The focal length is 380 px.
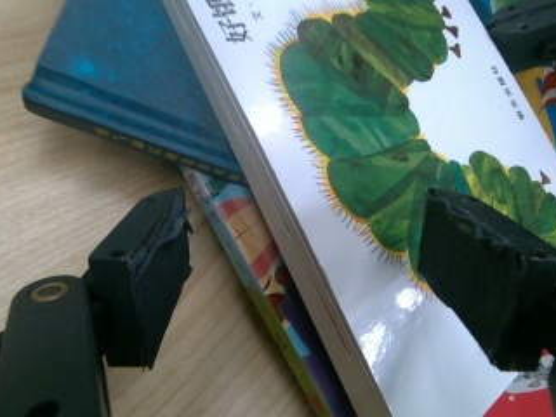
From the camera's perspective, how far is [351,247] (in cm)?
9.1

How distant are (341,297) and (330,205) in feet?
0.07

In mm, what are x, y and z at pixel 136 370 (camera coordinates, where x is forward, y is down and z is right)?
(110, 48, -42)

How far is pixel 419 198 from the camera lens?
0.340ft

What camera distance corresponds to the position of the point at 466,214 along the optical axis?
0.08 metres

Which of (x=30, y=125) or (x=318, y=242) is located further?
(x=30, y=125)

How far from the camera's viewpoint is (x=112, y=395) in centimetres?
10.6

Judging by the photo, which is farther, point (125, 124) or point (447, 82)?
point (447, 82)

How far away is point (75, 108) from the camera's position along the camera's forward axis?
0.316 ft

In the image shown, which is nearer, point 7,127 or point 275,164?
point 275,164

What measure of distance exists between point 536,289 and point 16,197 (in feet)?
0.43

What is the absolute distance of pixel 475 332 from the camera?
7.6cm

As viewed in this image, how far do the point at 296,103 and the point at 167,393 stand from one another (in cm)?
9.3

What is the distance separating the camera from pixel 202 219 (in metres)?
0.13

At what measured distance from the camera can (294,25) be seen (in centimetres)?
10.2

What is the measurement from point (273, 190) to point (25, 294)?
0.177 feet

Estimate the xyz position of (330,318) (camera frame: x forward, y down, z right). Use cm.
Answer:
(8.9, 2.6, 1.2)

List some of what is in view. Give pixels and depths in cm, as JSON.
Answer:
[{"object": "caterpillar book", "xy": [421, 131], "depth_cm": 11.4}, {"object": "dark blue book", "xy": [125, 87], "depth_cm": 10.4}]
